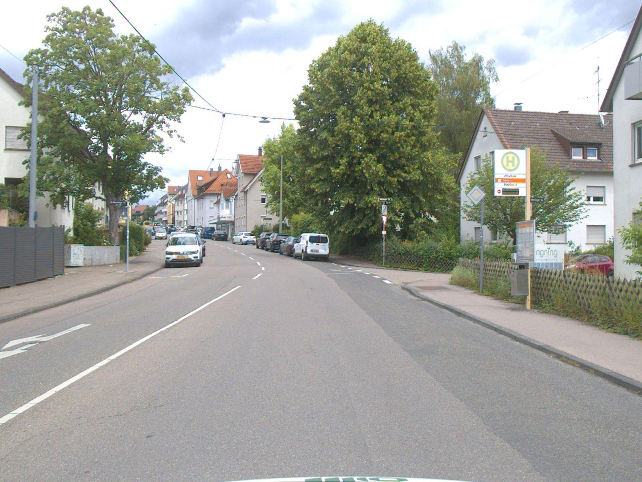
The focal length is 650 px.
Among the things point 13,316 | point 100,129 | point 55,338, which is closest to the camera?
point 55,338

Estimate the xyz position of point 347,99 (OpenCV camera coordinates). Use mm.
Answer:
(1811, -9160, 44097)

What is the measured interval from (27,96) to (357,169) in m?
19.6

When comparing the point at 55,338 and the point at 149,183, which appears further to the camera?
the point at 149,183

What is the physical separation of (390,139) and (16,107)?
74.2 ft

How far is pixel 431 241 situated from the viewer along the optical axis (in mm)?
39874

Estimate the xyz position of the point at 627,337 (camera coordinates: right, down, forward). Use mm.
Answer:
(4780, 1427, 10094)

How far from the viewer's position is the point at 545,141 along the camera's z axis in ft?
162

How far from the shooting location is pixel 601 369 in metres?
7.89

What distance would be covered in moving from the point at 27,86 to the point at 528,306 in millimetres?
28611

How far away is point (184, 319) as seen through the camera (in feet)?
42.3

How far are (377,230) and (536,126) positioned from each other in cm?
1754

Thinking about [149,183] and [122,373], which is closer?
[122,373]

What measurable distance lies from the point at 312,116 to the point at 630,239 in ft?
98.4

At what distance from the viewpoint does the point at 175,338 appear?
1026cm

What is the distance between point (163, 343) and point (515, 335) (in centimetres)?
572

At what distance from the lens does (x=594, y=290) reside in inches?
485

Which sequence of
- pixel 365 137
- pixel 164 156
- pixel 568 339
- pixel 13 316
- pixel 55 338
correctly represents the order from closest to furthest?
pixel 568 339 < pixel 55 338 < pixel 13 316 < pixel 164 156 < pixel 365 137

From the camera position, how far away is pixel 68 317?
46.6 ft

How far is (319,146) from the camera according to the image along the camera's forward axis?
44.4m

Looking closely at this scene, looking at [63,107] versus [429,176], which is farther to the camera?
[429,176]

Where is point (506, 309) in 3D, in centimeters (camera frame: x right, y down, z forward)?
(410, 144, 1427)

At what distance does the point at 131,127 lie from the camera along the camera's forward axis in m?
39.1
